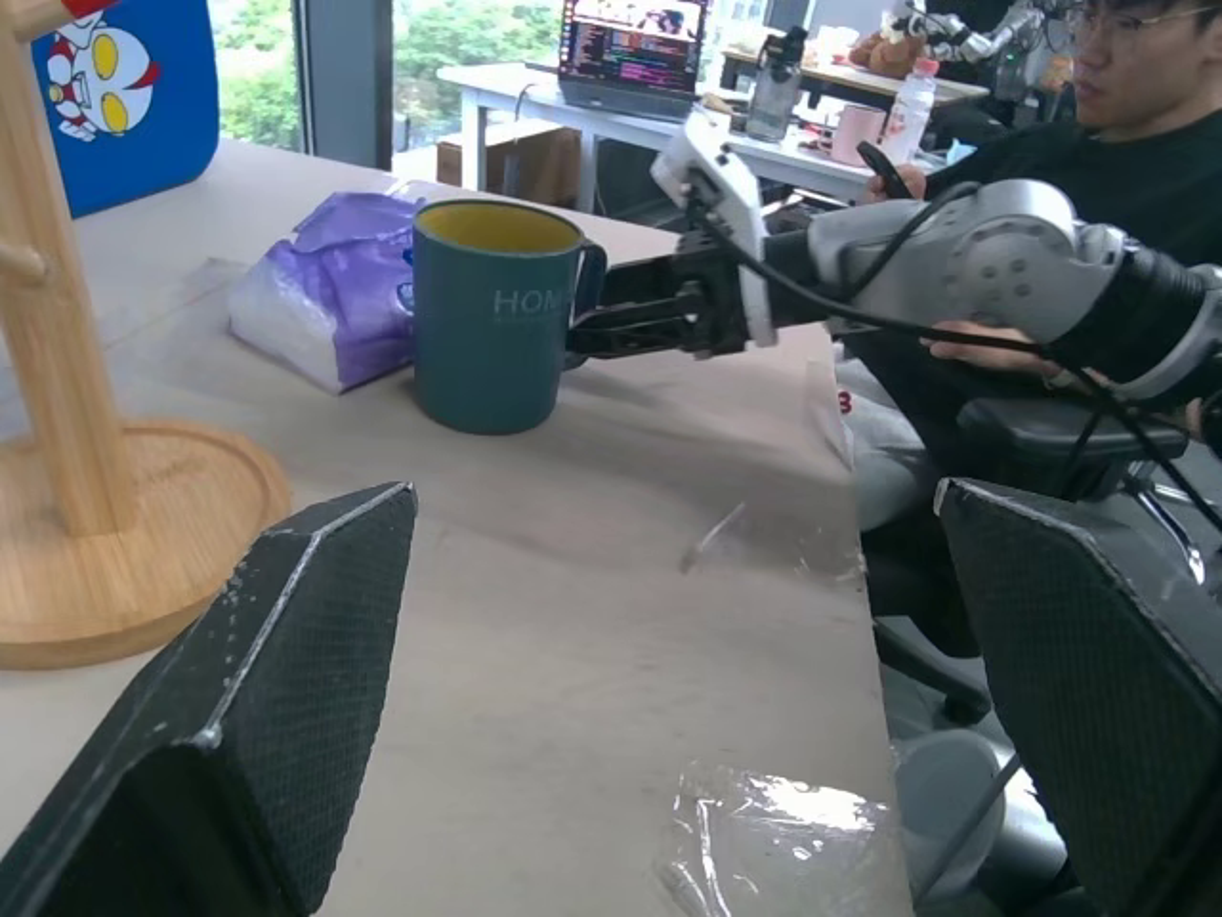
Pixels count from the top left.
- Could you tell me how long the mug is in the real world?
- My estimate is 4.5 inches.
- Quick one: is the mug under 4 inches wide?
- yes
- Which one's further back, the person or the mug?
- The more distant is the person.
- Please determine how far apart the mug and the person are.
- 35.7 inches or so.
